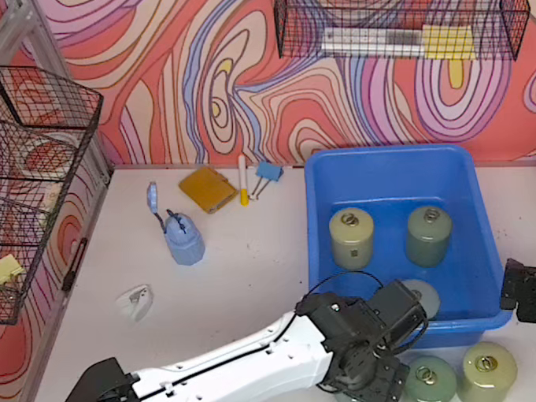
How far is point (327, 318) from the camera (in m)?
0.577
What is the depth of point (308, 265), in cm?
92.4
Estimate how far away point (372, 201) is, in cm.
115.4
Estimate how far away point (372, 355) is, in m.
0.598
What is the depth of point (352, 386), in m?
0.682
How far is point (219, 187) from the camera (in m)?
1.179
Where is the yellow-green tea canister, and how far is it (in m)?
(489, 368), 0.836 m
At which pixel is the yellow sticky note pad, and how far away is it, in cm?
(210, 191), 117.3 cm
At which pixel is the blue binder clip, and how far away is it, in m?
(267, 172), 1.207 m
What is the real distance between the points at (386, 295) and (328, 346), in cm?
12.5
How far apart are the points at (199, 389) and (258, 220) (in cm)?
71.7
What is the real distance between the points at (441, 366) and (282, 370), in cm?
39.6
